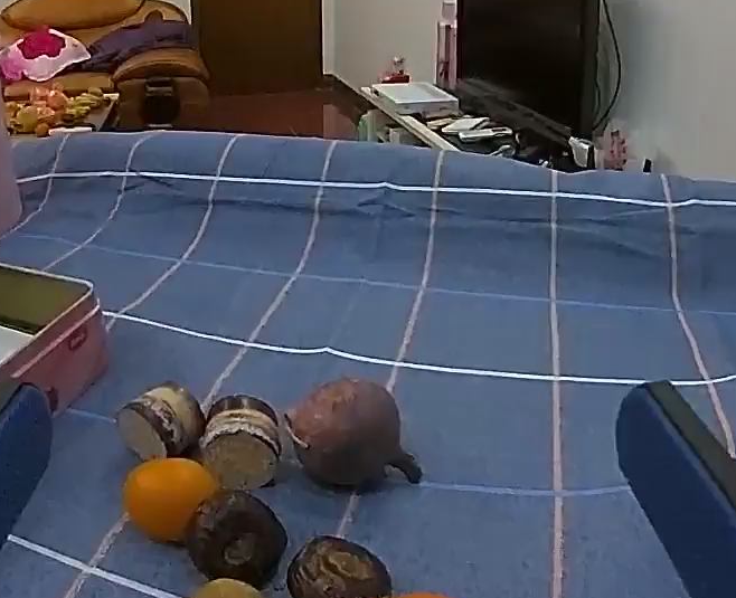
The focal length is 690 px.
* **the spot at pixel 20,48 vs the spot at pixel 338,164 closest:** spot at pixel 338,164
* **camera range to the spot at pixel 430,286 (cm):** 46.9
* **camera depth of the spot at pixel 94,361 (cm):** 35.9
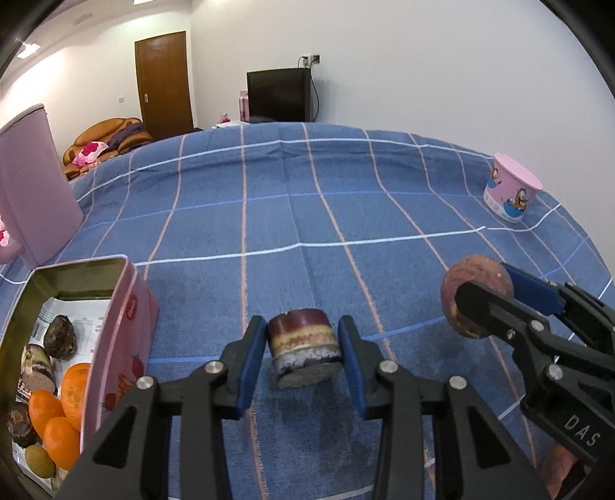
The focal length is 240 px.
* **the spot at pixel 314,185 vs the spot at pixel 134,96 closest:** spot at pixel 314,185
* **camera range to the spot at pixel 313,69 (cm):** 127.2
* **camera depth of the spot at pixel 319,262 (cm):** 19.1
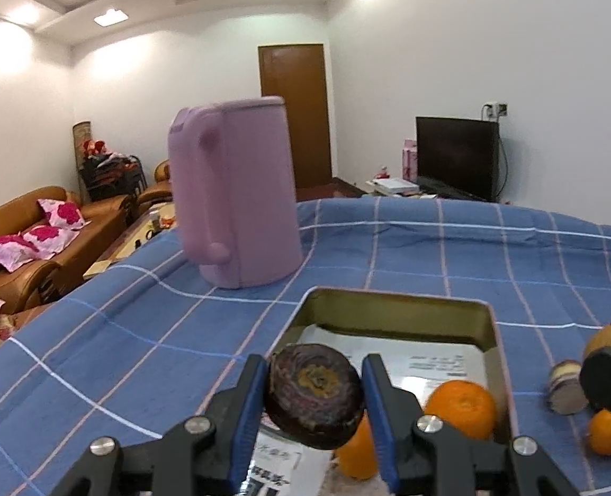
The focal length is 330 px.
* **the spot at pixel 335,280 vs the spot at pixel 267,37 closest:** spot at pixel 335,280
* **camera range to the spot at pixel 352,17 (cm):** 296.0
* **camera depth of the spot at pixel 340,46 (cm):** 353.1
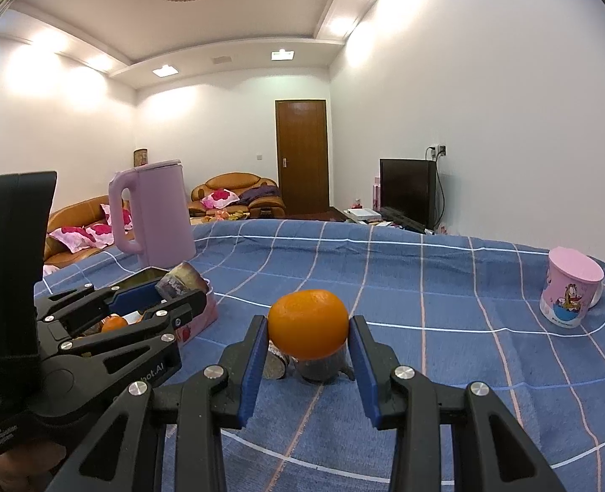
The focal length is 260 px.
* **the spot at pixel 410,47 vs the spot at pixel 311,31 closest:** spot at pixel 410,47
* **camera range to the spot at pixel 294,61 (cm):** 358.7
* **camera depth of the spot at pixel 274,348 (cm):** 21.0
